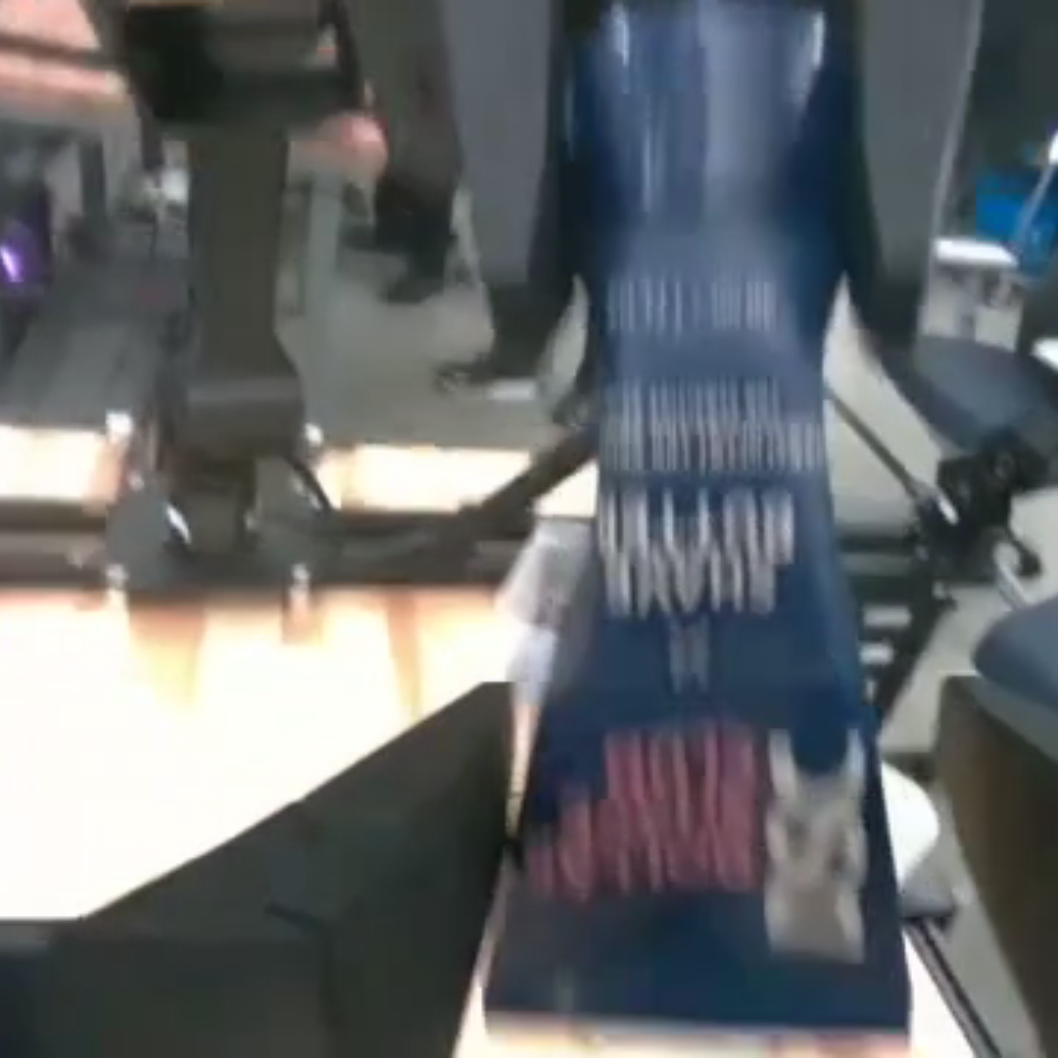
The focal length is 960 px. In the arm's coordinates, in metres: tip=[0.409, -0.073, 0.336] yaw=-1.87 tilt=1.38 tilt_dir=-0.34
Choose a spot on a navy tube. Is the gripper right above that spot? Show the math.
Navy tube: pixel (706, 589)
Spot straight below the gripper: (740, 704)
Error right in the picture ~ -0.010 m
Error up in the picture ~ -0.011 m, ignoring height (the point only appears above the landing spot because of the viewpoint)
Picture right, in the arm's axes = (cos(yaw), sin(yaw)) = (cos(-1.87), sin(-1.87)) = (-0.295, -0.956)
Picture up, in the arm's axes = (-sin(yaw), cos(yaw)) = (0.956, -0.295)
Move = error right * picture right + error up * picture up = -0.010 * (-0.295, -0.956) + (-0.011) * (0.956, -0.295) = (-0.008, 0.013) m
New position = tip + move = (0.409, -0.073) + (-0.008, 0.013) = (0.401, -0.060) m
Length of the move = sqrt((-0.008)**2 + 0.013**2) = 0.015 m
Lined up (within 0.02 m)? 0.015 < 0.02, so yes
